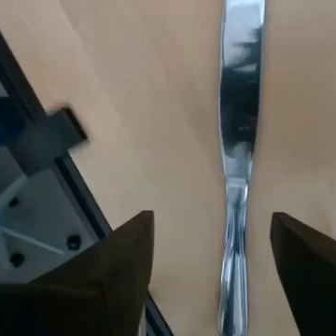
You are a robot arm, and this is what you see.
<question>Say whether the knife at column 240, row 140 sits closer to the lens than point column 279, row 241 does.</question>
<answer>No</answer>
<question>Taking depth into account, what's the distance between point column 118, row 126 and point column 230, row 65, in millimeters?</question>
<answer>70 mm</answer>
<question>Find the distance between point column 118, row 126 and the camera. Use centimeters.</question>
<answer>17.0 cm</answer>
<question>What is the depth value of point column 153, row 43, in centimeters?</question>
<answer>14.7 cm</answer>
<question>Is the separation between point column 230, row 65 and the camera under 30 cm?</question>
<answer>Yes</answer>
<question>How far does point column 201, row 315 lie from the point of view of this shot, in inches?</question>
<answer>7.8 in</answer>
